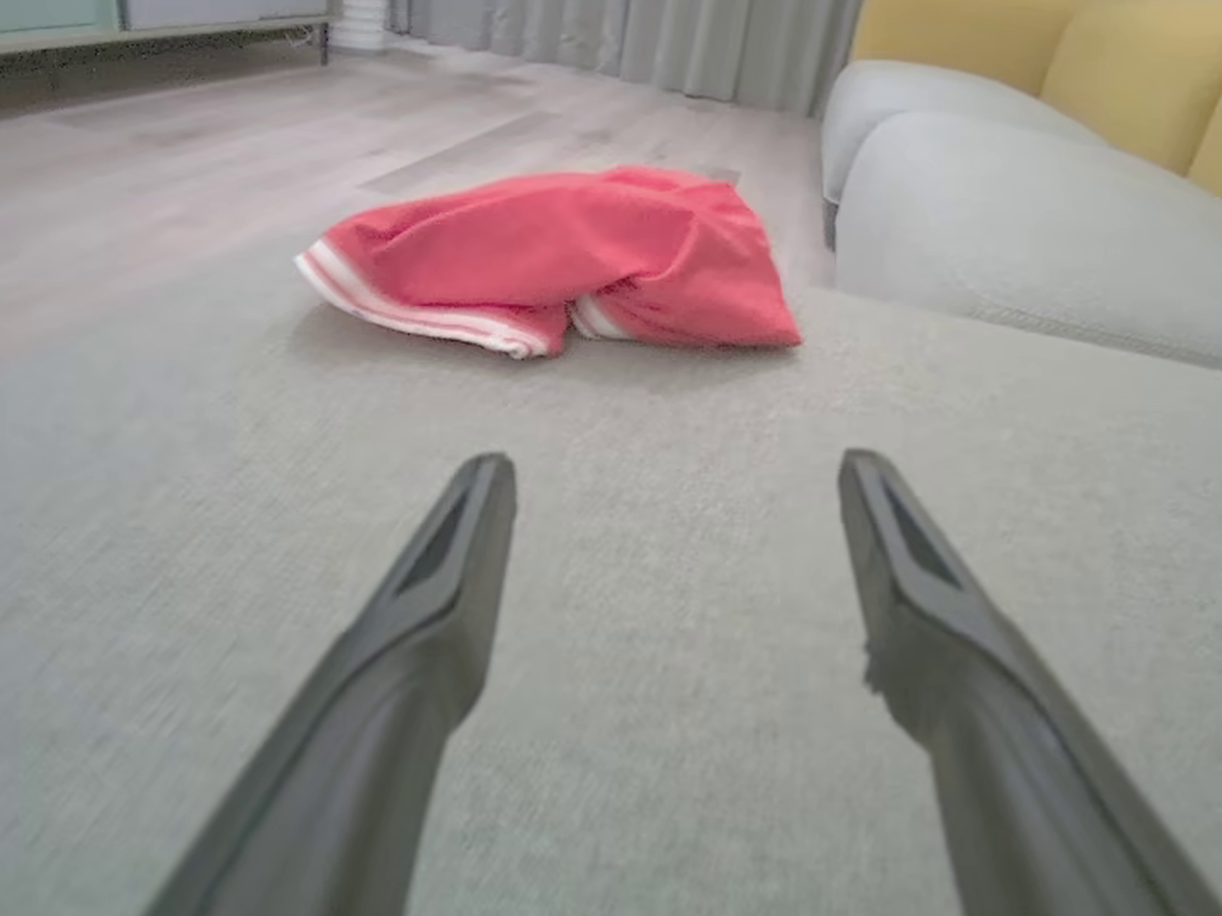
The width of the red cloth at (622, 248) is 72 millimeters.
